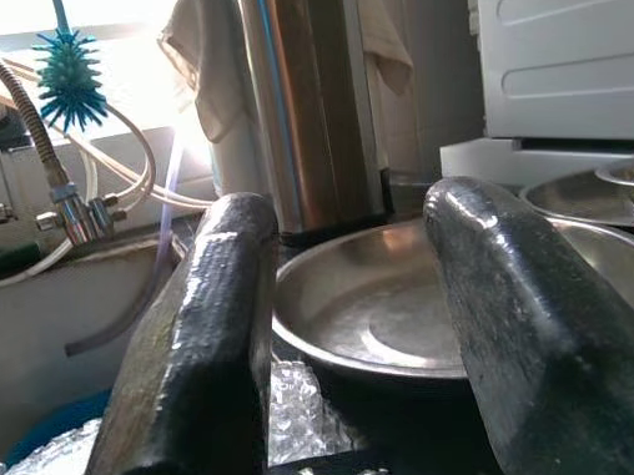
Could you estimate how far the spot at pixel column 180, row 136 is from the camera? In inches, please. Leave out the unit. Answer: 24.6
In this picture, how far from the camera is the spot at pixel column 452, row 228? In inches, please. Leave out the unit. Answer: 3.3
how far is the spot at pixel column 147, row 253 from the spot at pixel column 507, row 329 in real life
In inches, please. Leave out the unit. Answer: 22.5
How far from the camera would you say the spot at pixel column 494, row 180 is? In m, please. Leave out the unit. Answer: 0.626
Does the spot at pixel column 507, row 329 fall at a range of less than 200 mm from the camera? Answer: Yes
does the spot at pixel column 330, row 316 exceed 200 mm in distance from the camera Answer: Yes
